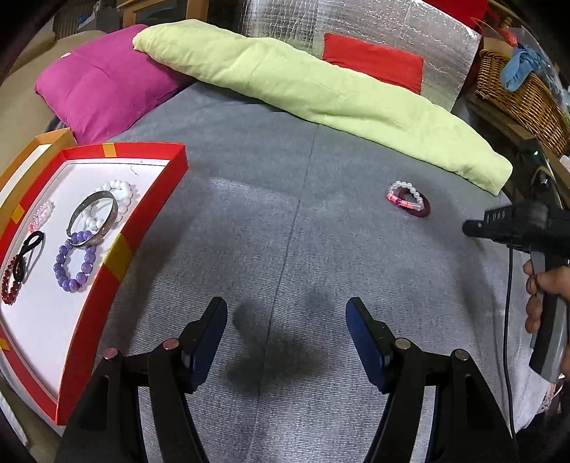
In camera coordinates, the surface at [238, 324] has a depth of 12.8 cm.
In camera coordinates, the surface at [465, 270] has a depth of 18.2 cm.
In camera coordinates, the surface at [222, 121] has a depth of 28.6 cm.
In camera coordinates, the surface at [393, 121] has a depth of 31.2 cm.
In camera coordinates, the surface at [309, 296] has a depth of 14.7 cm.
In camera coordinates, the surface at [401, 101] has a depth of 31.3 cm.
